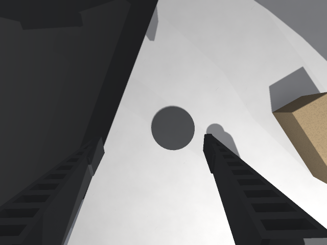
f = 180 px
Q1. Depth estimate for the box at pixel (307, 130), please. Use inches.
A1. Approximately 11.5 inches.

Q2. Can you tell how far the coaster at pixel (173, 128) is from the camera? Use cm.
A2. Approximately 41.2 centimeters.

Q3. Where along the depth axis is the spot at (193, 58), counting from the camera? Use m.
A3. Approximately 0.399 meters.

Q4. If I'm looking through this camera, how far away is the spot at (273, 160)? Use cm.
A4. Approximately 38.0 centimeters.

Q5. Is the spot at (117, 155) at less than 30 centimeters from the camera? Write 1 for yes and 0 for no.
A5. 0

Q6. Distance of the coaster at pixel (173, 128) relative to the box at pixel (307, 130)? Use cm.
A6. Approximately 24.1 centimeters.

